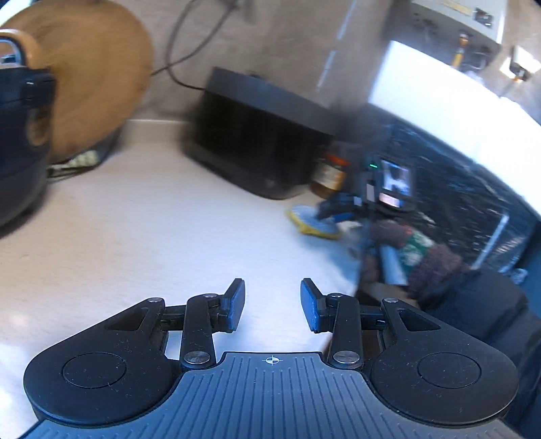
Question: At what distance from the camera does the surface at (388, 182) appear? No need to be exact.
Answer: That's 32 cm.

Question: Checking: how far is the surface at (93, 205) from the surface at (87, 72)? No need to be exact.
Answer: They're about 23 cm apart.

Question: What's the distance to the surface at (396, 334) from the camera position? No need to be exact.
Answer: 6 cm or so.

Question: Is the surface at (93, 205) more distant from the camera than 20 cm? (yes/no)
Answer: yes

Question: Which is closer to the camera if you compare the surface at (373, 270) and the surface at (134, 153)?
Answer: The nearer one is the surface at (373, 270).

Question: Depth to the surface at (87, 72), please. No need to be exact.
Answer: 28 cm from the camera.

